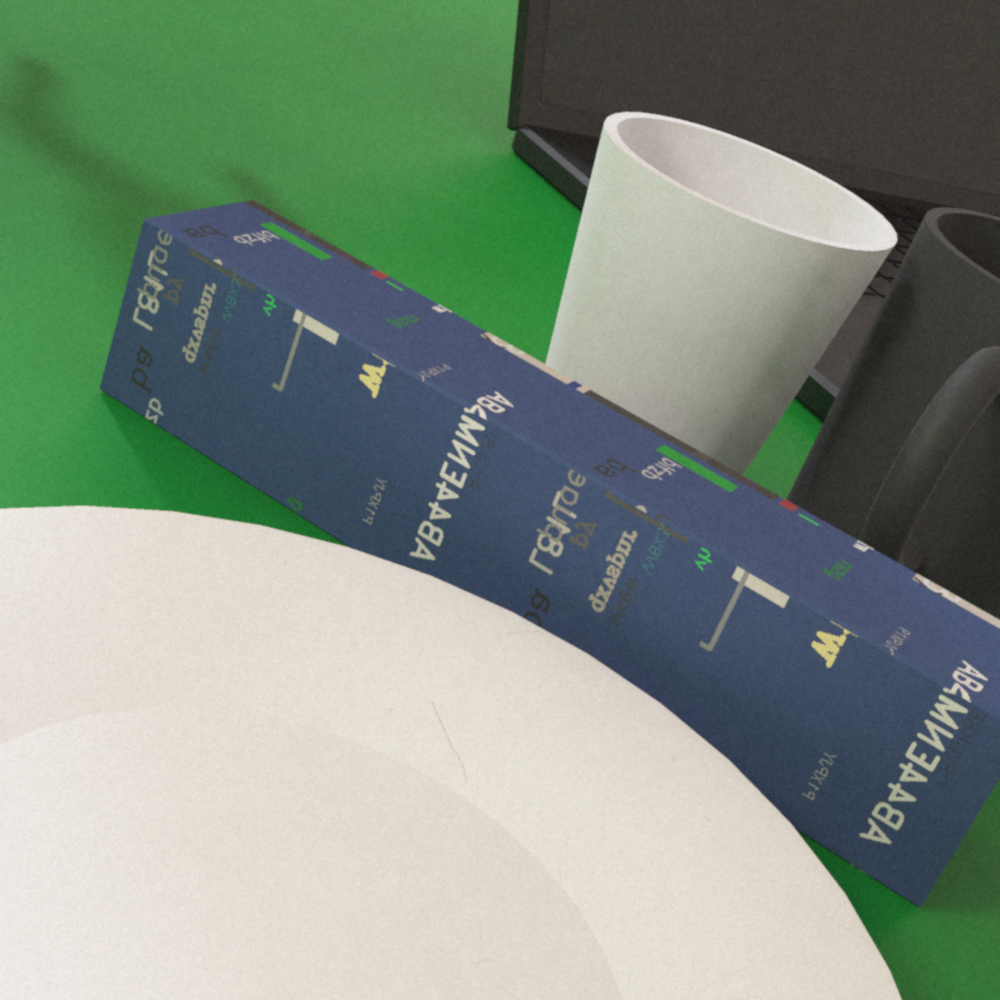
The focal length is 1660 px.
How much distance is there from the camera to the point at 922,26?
0.762 meters

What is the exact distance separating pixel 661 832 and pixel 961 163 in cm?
58.5

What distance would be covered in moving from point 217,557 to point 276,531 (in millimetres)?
15

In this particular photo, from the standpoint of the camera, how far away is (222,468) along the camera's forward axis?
35.8 centimetres

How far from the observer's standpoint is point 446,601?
311 millimetres

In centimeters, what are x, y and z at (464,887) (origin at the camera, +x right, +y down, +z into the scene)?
(-0.6, 6.1, 26.1)

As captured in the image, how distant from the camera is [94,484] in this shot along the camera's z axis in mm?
334

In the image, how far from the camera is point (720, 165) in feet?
1.366

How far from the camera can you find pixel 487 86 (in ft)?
2.392

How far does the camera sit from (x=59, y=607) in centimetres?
27.6

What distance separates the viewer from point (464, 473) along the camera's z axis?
32.8cm

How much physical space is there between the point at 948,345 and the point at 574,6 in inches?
12.95

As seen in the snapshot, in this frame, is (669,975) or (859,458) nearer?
(669,975)

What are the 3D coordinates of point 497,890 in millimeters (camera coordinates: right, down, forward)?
(0, 62, 263)

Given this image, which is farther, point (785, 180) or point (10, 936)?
point (785, 180)

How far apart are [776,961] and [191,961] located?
0.298 feet

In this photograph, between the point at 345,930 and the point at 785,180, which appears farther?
the point at 785,180
